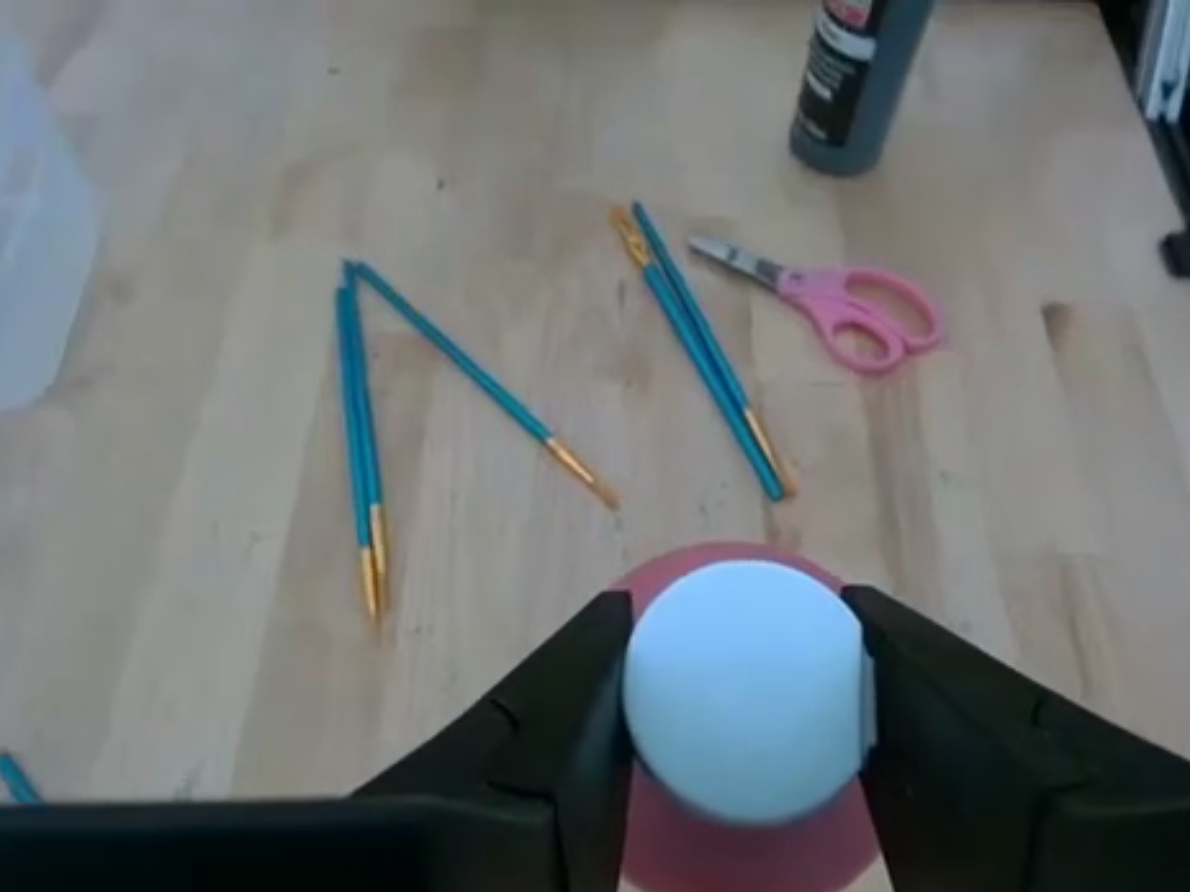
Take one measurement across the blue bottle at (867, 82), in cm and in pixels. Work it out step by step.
Actual size ≈ 4.7 cm
Edge pixels: (809, 63), (901, 94)
Size in the image = √((901 - 809)² + (94 - 63)²) = 97 px
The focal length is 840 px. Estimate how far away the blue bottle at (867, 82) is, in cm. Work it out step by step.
Depth = focal length × actual size / size in the image = 840 × 4.7 / 97 = 40.7 cm
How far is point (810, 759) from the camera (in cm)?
8.3
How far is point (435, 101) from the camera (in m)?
0.44
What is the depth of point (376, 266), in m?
0.39
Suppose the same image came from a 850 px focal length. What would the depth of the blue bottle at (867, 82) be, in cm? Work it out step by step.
Depth = focal length × actual size / size in the image = 850 × 4.7 / 97 = 41.2 cm
